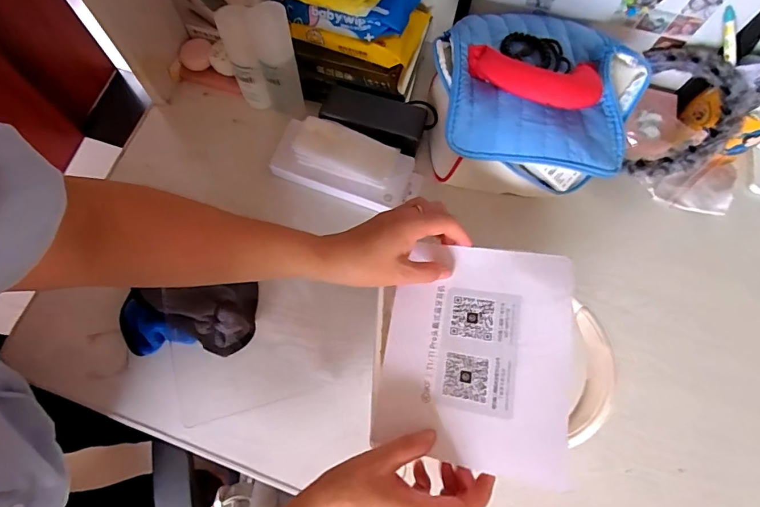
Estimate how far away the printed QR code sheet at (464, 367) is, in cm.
37.5
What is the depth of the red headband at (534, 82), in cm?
44.6
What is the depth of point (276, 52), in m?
0.505
